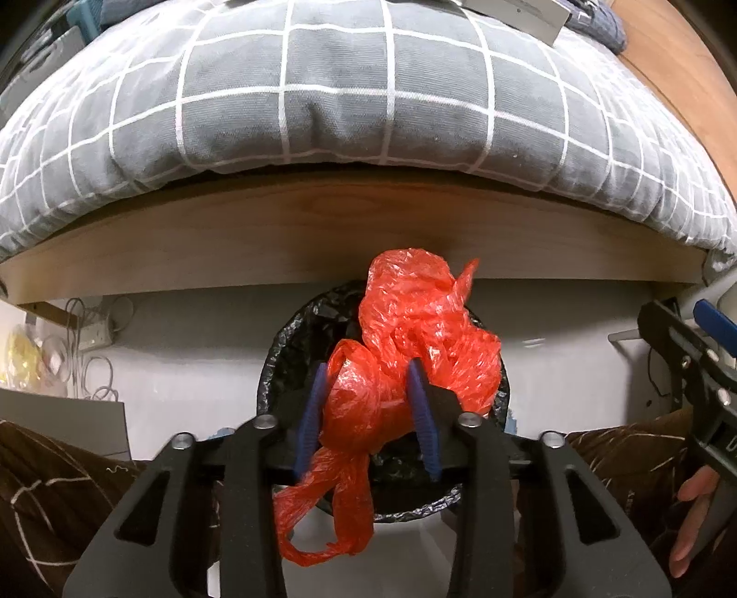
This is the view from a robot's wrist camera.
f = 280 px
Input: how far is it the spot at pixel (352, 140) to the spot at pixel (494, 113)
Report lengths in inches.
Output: About 2.7 inches.
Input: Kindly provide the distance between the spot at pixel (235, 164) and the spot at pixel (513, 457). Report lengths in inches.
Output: About 6.3 inches.
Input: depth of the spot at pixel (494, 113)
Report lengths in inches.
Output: About 4.0 inches.
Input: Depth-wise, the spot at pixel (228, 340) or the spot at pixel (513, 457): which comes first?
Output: The spot at pixel (513, 457).
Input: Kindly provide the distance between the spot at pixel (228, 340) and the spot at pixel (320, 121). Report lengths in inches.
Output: About 20.7 inches.
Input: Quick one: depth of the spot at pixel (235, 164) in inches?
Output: About 4.5 inches.
